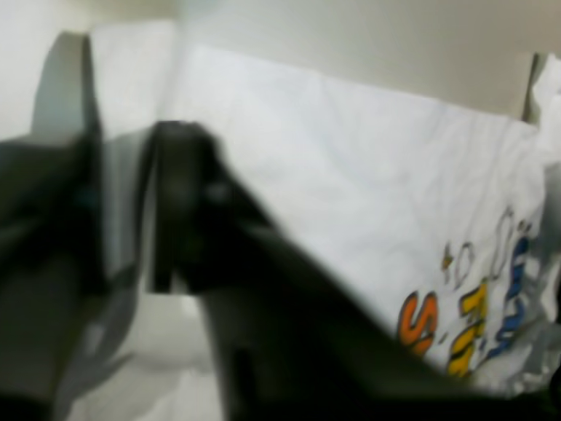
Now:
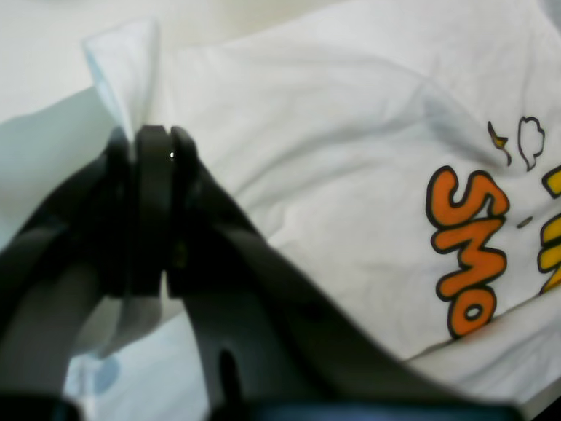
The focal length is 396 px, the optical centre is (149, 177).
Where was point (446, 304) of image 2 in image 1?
hidden
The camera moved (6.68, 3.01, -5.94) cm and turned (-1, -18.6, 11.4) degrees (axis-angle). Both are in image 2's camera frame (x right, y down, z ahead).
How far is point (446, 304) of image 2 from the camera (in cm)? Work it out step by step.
Match in image 1: hidden, so can't triangulate
Depth by eye ~ 26.3 cm
